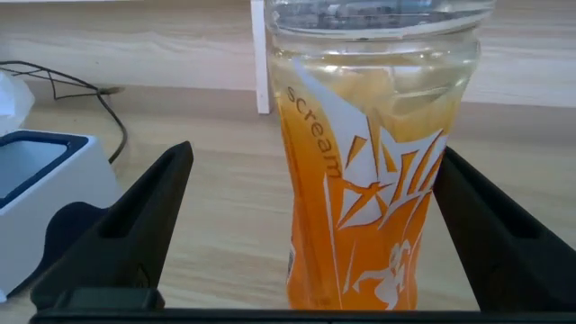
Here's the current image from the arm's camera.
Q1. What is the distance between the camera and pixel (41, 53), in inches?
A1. around 24.7 in

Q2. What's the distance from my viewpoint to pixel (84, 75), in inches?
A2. around 24.8 in

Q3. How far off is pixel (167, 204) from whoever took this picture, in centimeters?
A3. around 9.8 cm

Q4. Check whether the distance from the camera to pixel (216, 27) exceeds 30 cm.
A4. yes

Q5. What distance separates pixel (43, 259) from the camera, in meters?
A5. around 0.210 m

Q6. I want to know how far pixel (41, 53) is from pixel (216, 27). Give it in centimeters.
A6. around 42.3 cm

